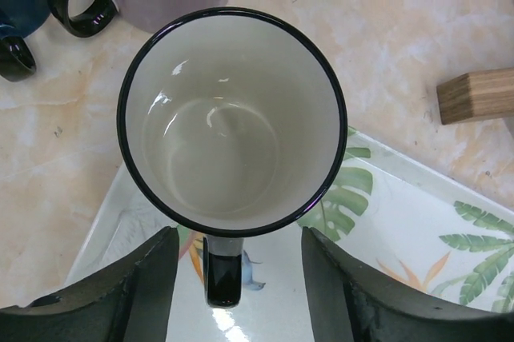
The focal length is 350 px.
### gap between jaw tips and the leaf-print tray at (455, 240)?
18.7 centimetres

### How much farther forward along the gripper's axis is the wooden block at (491, 91) than the fingertips?
11.6 centimetres

### Tell me which way, left or right, the TCP should go for the wooden block at (491, 91).
right

